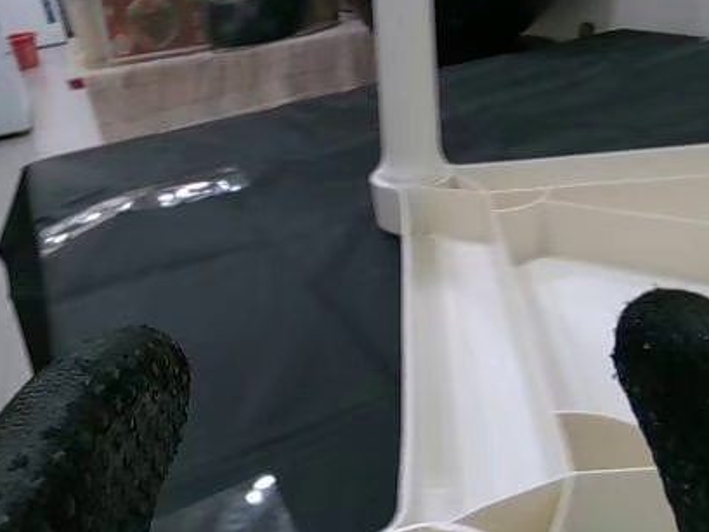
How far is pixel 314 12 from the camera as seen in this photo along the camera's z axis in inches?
52.22

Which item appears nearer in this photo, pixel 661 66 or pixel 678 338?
pixel 678 338

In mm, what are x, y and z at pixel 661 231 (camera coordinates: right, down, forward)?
(163, -18, 373)

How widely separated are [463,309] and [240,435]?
133mm

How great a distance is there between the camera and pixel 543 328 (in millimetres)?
346

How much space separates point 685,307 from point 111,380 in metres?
0.071

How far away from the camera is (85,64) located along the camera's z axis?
3.852ft

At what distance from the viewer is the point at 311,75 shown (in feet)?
4.119

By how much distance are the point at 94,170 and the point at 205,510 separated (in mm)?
456

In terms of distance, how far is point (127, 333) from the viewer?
0.092 m

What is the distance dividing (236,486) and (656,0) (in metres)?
0.921

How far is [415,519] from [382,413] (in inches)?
3.33

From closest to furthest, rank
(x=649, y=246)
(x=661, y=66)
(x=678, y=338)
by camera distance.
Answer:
(x=678, y=338) → (x=649, y=246) → (x=661, y=66)

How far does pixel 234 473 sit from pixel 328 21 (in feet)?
3.868

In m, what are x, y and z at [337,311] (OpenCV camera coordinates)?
(-0.009, 0.024, 0.380)

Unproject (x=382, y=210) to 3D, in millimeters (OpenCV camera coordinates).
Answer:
(19, -36, 465)

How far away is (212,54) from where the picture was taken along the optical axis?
1.191m

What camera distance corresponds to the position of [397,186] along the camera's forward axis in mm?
455

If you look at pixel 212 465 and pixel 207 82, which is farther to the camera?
pixel 207 82

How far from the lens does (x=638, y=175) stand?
0.464 m

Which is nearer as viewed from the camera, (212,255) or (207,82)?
(212,255)

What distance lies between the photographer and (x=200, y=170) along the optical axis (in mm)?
608

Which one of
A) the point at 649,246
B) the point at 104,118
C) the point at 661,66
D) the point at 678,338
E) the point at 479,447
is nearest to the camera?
the point at 678,338
